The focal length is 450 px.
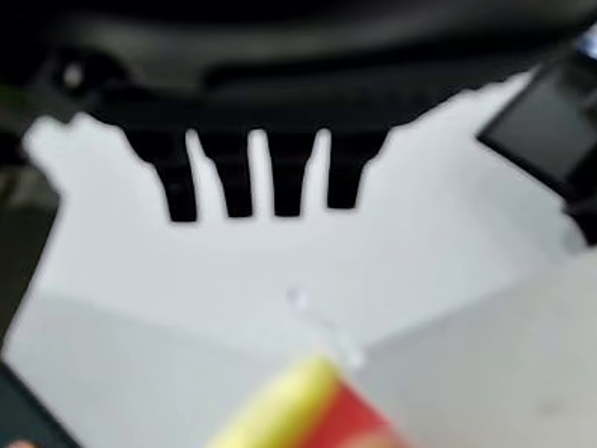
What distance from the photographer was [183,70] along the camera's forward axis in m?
0.055

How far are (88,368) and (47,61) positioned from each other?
101.4cm

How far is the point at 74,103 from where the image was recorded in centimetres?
5.8

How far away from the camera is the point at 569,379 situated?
39.3 cm

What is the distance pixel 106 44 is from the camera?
51mm

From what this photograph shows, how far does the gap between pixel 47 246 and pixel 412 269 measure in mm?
1127

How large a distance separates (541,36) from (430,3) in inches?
0.71

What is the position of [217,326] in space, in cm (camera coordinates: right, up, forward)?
(-17.9, -22.7, 100.0)

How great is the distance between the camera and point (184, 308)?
3.297 ft

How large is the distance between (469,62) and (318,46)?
0.065ft

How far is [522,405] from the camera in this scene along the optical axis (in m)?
0.418

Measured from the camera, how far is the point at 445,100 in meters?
0.070

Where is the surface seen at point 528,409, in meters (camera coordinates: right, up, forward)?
(0.201, -0.163, 0.406)

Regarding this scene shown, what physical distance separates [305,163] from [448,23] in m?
0.066

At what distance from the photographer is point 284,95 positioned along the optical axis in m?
0.065

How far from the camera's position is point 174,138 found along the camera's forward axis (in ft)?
0.343

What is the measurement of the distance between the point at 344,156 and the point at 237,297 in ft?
3.121

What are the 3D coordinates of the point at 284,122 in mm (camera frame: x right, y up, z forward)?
(-2, 17, 76)
